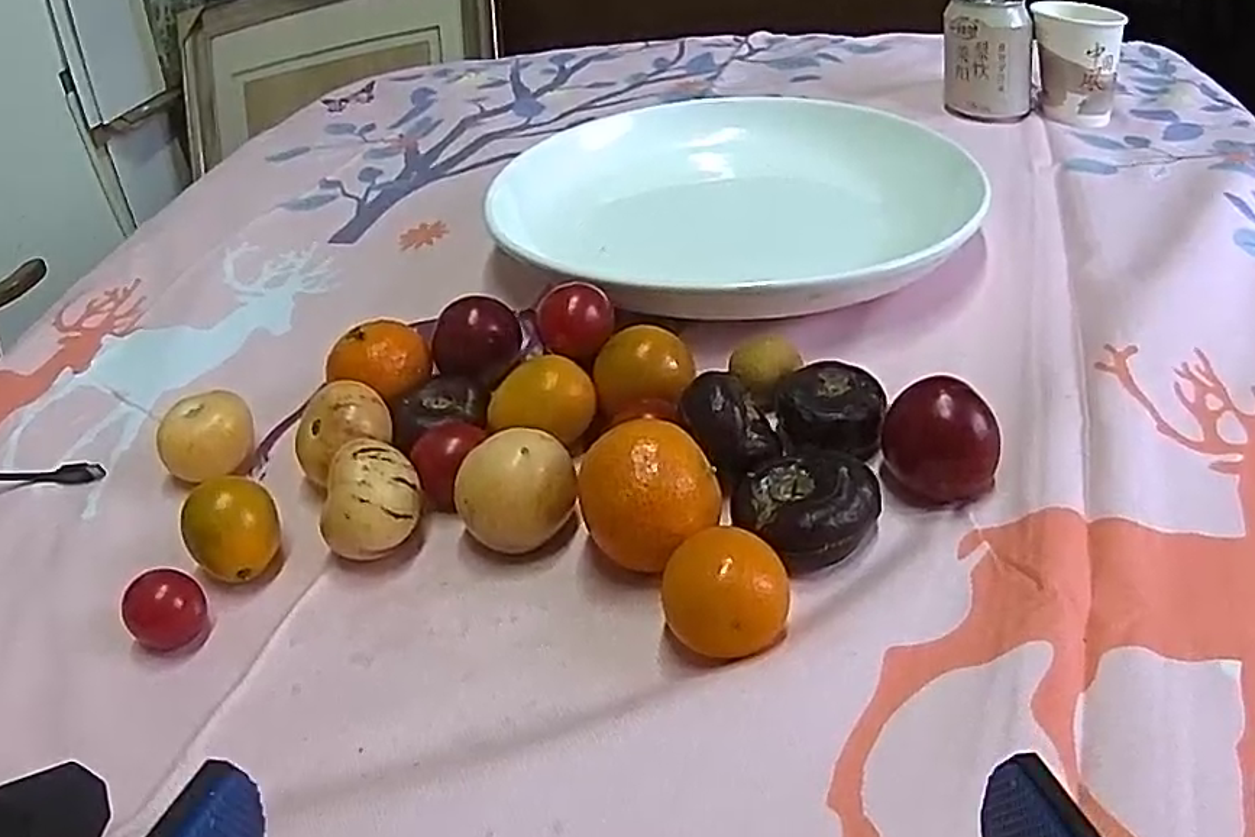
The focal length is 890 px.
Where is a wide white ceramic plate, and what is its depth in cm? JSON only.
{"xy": [738, 206], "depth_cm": 46.3}
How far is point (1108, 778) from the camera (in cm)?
20.1
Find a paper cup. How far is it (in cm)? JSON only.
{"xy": [1079, 61], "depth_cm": 50.4}
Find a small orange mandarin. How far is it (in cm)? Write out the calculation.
Pixel: (727, 591)
Opposite edges: (714, 526), (738, 660)
Span in the image = sqrt((738 - 714)^2 + (660 - 526)^2) = 136 px
Real span: about 3.8 cm
Distance = focal length * real span / span in the image = 890 * 3.8 / 136 = 24.9 cm
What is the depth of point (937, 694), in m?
0.23
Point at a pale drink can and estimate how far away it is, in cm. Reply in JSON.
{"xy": [985, 54], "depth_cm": 52.0}
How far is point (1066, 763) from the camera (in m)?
0.21
